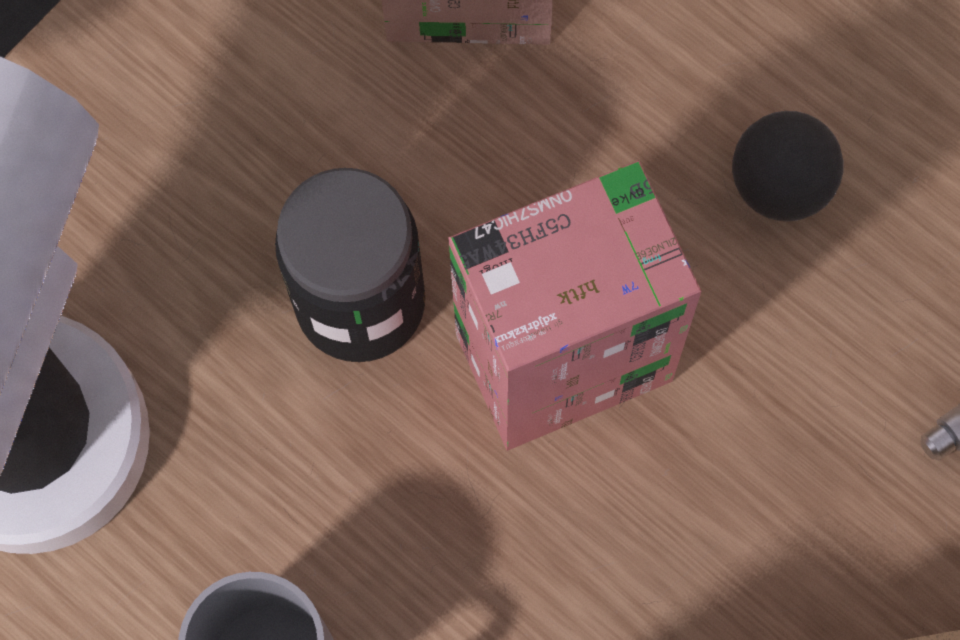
Operator: the jar @ x=351, y=264, width
Robot: 0.066 m.
Operator: the ball @ x=787, y=166, width
Robot: 0.056 m.
